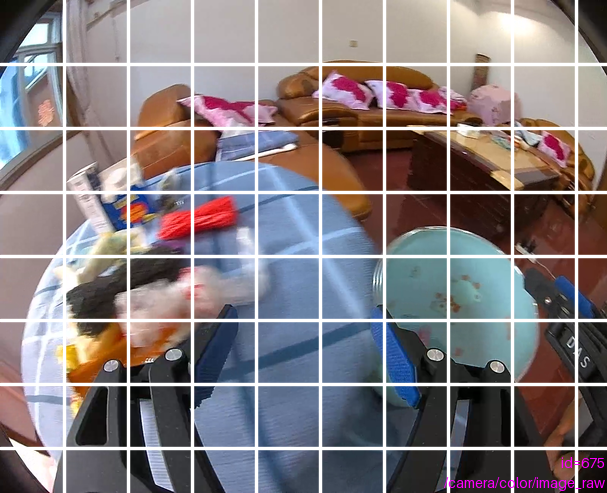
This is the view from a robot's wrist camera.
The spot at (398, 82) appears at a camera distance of 196.5 cm.
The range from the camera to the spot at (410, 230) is 118.3 cm.
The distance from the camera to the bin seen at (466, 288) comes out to 29.9 cm.
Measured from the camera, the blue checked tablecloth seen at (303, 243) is 25.0 cm away.
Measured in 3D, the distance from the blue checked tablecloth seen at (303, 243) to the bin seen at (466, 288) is 26.9 cm.
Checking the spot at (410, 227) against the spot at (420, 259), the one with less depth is the spot at (420, 259).
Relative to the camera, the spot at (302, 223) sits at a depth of 27.4 cm.
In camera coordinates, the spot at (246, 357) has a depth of 16.5 cm.
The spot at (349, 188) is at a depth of 83.1 cm.
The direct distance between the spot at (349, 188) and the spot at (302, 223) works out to 61.3 cm.
